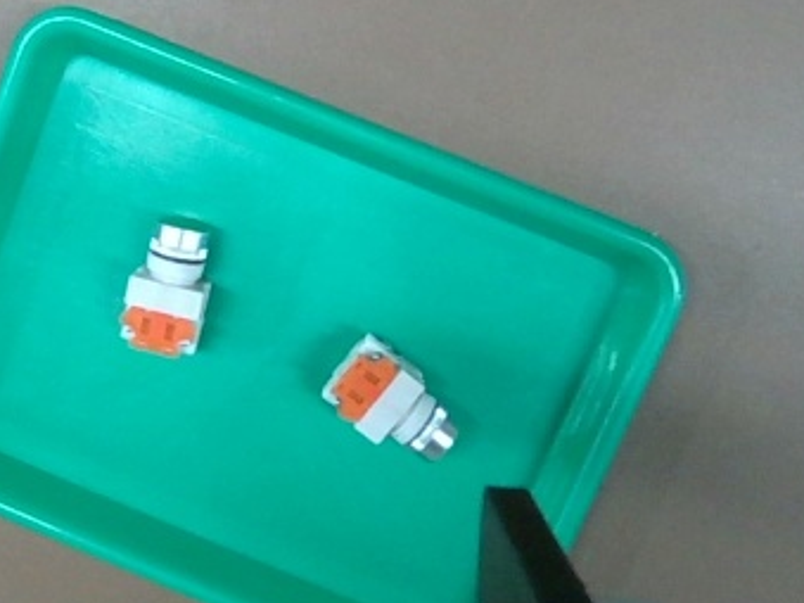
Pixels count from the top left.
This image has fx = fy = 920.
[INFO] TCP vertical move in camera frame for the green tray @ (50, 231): up
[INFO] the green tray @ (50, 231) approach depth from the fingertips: 307 millimeters
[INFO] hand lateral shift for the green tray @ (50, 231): 101 millimeters to the left
